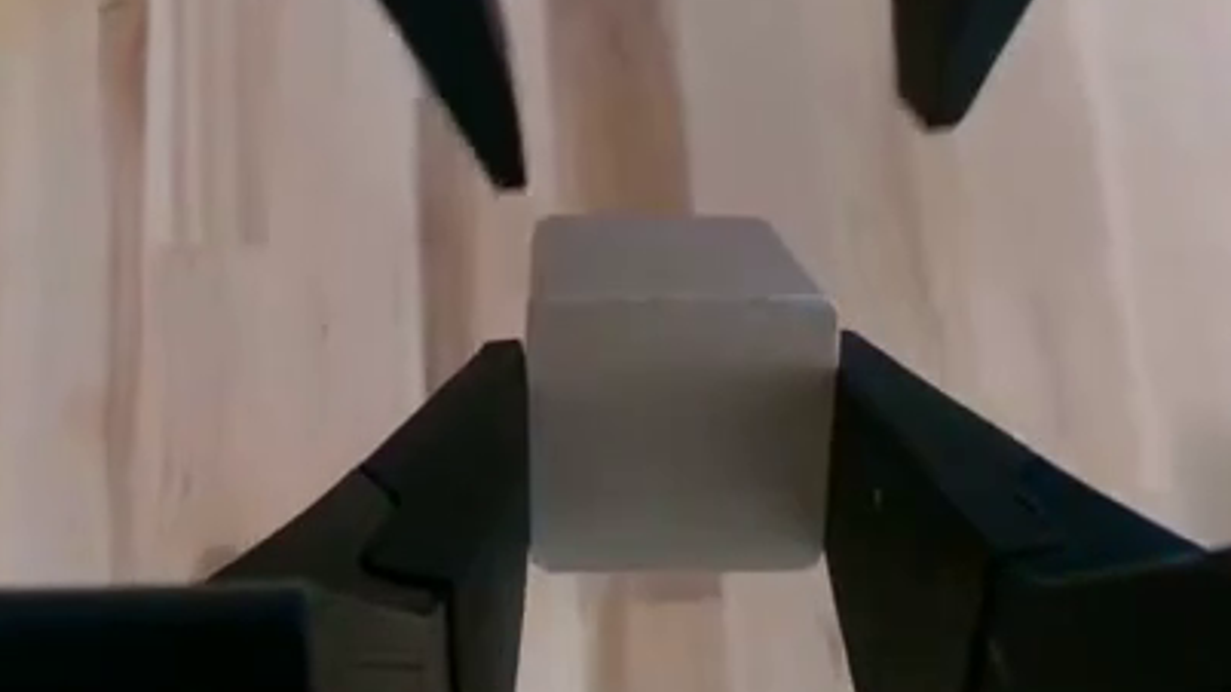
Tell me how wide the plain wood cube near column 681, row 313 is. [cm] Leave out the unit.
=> 3
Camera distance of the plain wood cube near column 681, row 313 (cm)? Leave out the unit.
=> 10
